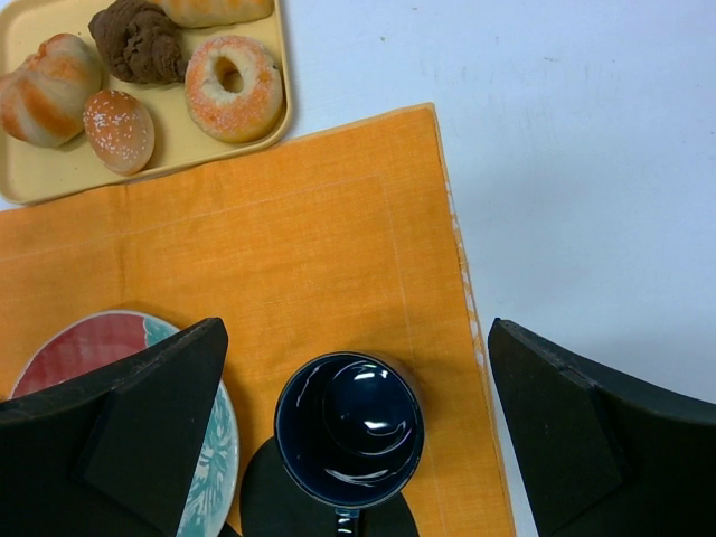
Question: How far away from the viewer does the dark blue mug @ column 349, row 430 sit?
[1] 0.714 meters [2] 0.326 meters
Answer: [2] 0.326 meters

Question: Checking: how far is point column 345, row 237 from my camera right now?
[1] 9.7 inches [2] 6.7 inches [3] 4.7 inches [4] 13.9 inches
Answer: [4] 13.9 inches

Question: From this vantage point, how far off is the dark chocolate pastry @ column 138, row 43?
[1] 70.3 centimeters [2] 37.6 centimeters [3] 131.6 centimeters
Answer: [2] 37.6 centimeters

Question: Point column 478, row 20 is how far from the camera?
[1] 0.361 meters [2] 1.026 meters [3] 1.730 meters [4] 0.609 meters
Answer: [1] 0.361 meters

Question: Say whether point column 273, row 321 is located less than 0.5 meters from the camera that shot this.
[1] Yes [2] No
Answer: [1] Yes

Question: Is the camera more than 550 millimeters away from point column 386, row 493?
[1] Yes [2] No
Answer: [2] No

